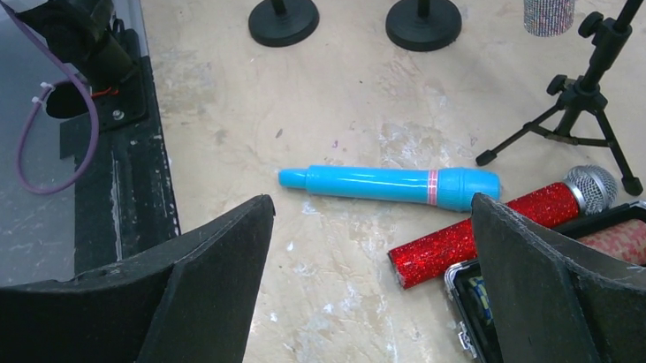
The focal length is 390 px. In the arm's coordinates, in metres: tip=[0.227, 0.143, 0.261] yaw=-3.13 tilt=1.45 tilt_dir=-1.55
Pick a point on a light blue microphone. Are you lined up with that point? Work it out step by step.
Light blue microphone: at (442, 188)
Where the gripper would land if lowered vertically: (394, 345)
Gap right in the image ≈ 0.055 m
Gap up in the image ≈ 0.132 m
Image right, in the arm's axes = (cos(yaw), sin(yaw)) = (cos(-3.13), sin(-3.13)) = (-1.000, -0.012)
Image up, in the arm's axes = (-sin(yaw), cos(yaw)) = (0.012, -1.000)
Move = gap right × image right + gap up × image up = 0.055 × (-1.000, -0.012) + 0.132 × (0.012, -1.000) = (-0.053, -0.133) m
New position = tip + move = (0.227, 0.143) + (-0.053, -0.133) = (0.174, 0.010) m
Distance to move = √((-0.053)² + (-0.133)²) = 0.143 m
Lined up (within 0.02 m)? 0.143 ≥ 0.02, so no
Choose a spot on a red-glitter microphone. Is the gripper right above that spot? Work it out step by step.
Red-glitter microphone: at (580, 195)
Where the gripper would land if lowered vertically: (394, 345)
Gap right in the image ≈ 0.182 m
Gap up in the image ≈ 0.116 m
Image right, in the arm's axes = (cos(yaw), sin(yaw)) = (cos(-3.13), sin(-3.13)) = (-1.000, -0.012)
Image up, in the arm's axes = (-sin(yaw), cos(yaw)) = (0.012, -1.000)
Move = gap right × image right + gap up × image up = 0.182 × (-1.000, -0.012) + 0.116 × (0.012, -1.000) = (-0.181, -0.118) m
New position = tip + move = (0.227, 0.143) + (-0.181, -0.118) = (0.046, 0.025) m
Distance to move = √((-0.181)² + (-0.118)²) = 0.216 m
Lined up (within 0.02 m)? 0.216 ≥ 0.02, so no
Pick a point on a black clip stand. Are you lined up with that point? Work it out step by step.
Black clip stand: at (580, 98)
Where the gripper would land if lowered vertically: (394, 345)
Gap right in the image ≈ 0.186 m
Gap up in the image ≈ 0.189 m
Image right, in the arm's axes = (cos(yaw), sin(yaw)) = (cos(-3.13), sin(-3.13)) = (-1.000, -0.012)
Image up, in the arm's axes = (-sin(yaw), cos(yaw)) = (0.012, -1.000)
Move = gap right × image right + gap up × image up = 0.186 × (-1.000, -0.012) + 0.189 × (0.012, -1.000) = (-0.184, -0.191) m
New position = tip + move = (0.227, 0.143) + (-0.184, -0.191) = (0.043, -0.048) m
Distance to move = √((-0.184)² + (-0.191)²) = 0.265 m
Lined up (within 0.02 m)? 0.265 ≥ 0.02, so no
